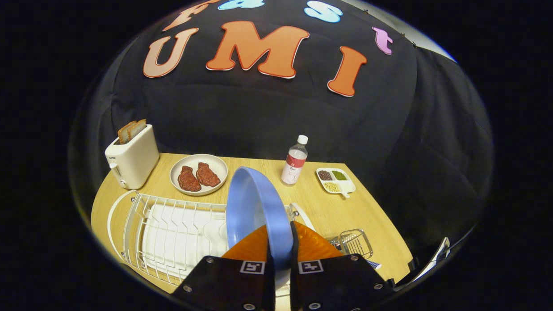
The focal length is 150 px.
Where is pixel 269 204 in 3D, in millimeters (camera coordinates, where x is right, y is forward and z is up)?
(-6, 114, -46)

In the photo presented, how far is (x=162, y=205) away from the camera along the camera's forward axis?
269mm

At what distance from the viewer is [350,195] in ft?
1.589

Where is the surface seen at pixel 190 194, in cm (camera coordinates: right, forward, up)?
(-23.0, 33.0, -11.6)

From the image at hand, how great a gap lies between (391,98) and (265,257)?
36.08 inches

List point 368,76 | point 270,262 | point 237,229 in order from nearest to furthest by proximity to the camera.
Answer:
point 270,262, point 237,229, point 368,76

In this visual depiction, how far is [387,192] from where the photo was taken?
0.728 meters

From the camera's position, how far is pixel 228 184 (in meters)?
0.419

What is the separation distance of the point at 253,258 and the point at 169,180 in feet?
1.419

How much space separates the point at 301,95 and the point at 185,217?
605mm

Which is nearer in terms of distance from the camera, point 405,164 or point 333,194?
point 333,194

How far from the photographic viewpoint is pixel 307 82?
502 millimetres

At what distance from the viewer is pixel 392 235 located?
0.987ft

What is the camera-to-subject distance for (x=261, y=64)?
436mm

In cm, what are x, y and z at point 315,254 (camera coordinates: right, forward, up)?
(2.6, 7.3, -7.4)

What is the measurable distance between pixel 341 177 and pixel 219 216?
477mm

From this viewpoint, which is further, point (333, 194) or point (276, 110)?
point (276, 110)

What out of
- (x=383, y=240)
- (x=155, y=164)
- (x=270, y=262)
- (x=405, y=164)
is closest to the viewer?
(x=270, y=262)

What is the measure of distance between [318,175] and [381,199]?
658 mm

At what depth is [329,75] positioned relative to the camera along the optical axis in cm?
48.8

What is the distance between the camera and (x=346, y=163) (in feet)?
2.589

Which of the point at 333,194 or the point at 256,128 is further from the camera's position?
the point at 256,128

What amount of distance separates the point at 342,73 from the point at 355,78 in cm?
7.5
